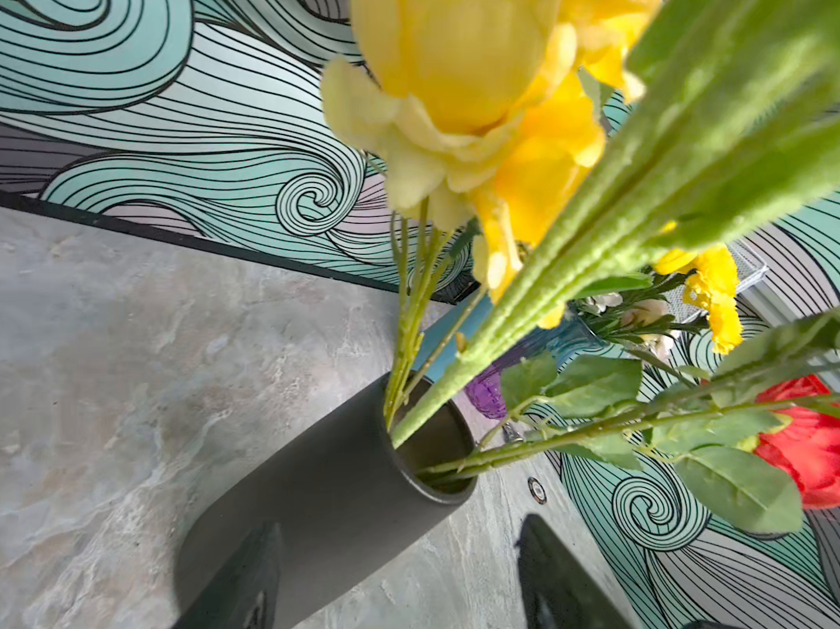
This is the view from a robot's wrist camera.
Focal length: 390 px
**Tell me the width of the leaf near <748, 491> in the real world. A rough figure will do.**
around 0.03 m

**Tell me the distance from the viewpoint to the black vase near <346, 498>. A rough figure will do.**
around 0.19 m

